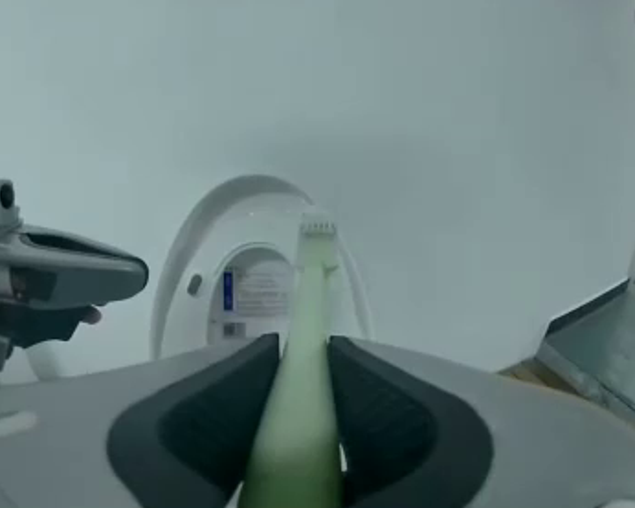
Work out how far point (514, 2) is from the toilet brush seen at (294, 422).
Answer:
Around 99.3 cm
Work out how far the raised lid seen at (256, 277) is from point (353, 384).
Answer:
Around 43.9 cm
Work out how far point (270, 65) is from point (265, 263).
Answer:
Around 38.3 cm
Work out how far point (173, 43) is from point (468, 215).
Answer:
Around 78.4 cm
